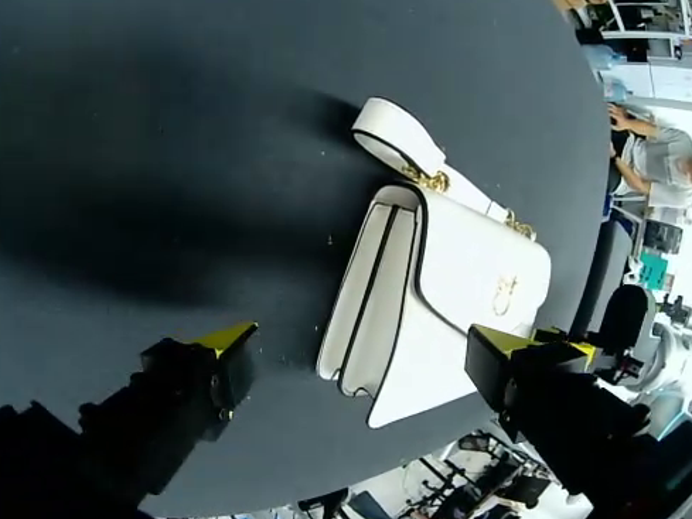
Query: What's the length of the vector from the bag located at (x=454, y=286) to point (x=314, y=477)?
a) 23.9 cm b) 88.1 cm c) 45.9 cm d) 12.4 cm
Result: a
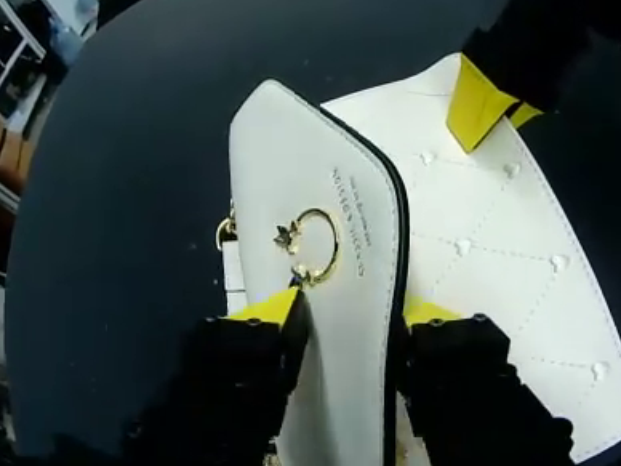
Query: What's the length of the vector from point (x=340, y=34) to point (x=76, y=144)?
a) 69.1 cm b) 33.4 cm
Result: b
